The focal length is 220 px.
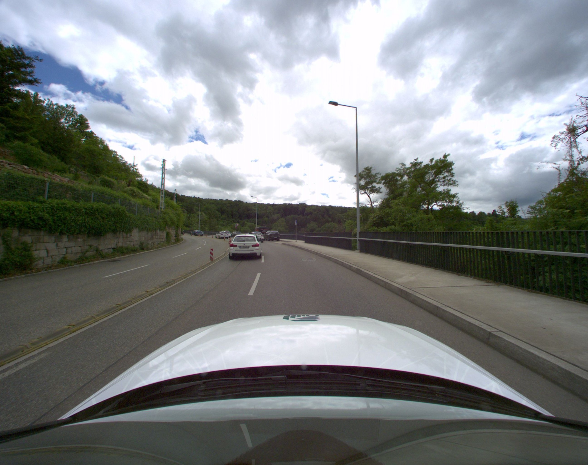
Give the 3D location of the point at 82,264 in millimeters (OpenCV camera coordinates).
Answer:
(-10649, 1630, 10866)

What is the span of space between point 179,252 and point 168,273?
10005 mm

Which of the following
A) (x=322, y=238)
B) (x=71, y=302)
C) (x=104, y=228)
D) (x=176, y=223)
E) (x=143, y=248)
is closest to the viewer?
(x=71, y=302)

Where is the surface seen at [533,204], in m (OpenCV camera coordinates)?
(6.62, -0.75, 6.18)

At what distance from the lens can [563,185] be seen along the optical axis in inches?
266

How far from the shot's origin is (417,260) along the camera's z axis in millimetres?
8857

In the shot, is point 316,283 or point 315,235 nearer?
point 316,283

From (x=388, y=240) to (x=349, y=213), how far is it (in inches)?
642

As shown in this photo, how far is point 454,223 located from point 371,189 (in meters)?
9.34

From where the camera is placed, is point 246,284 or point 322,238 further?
point 322,238

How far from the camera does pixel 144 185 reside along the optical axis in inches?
1113

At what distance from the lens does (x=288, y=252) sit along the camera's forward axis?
16.7m

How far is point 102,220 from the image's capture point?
12314 millimetres

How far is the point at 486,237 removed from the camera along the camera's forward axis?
19.2ft

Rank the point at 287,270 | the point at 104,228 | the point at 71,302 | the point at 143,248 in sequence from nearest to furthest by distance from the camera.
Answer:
1. the point at 71,302
2. the point at 287,270
3. the point at 104,228
4. the point at 143,248

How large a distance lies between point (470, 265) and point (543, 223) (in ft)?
8.04

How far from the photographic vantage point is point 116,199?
48.8 feet

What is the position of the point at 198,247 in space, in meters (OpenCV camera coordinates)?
(-9.72, 1.60, 21.48)

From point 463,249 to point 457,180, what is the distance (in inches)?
463

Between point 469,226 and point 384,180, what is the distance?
39.2ft

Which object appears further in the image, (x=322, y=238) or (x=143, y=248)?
(x=322, y=238)

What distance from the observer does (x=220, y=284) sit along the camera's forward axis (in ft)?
22.0

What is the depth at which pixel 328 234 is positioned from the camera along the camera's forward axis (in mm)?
20881
